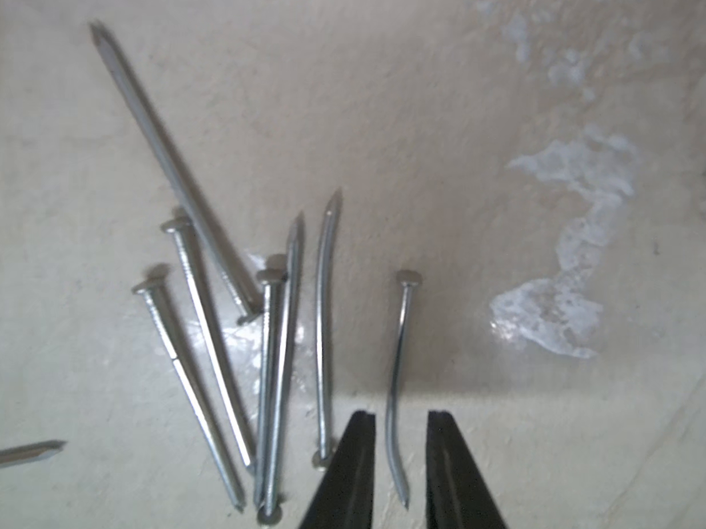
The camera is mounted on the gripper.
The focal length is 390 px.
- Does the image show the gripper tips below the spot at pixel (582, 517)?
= No.
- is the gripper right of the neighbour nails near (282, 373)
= Yes.
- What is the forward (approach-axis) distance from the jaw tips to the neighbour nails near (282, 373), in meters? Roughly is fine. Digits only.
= 0.02
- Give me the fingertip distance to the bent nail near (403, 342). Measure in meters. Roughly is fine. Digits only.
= 0.02
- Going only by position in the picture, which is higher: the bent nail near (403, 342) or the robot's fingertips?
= The bent nail near (403, 342).
